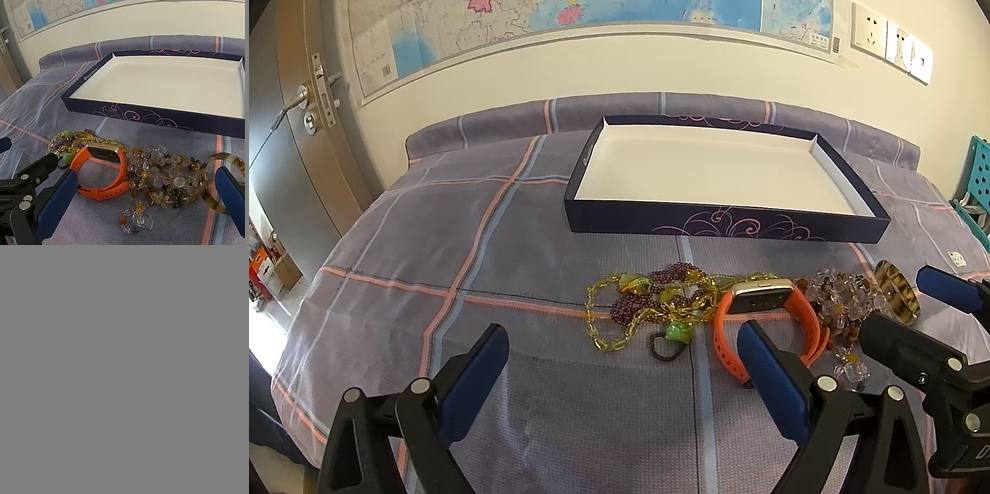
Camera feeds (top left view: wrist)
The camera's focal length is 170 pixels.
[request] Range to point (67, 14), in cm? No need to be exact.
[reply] 45 cm
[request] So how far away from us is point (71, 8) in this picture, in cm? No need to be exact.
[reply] 43 cm
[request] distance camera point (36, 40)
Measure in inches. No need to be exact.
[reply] 23 in
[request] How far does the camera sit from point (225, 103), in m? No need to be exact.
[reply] 0.21 m
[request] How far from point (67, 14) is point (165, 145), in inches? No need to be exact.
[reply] 20 in
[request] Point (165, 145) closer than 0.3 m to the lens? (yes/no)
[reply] Yes
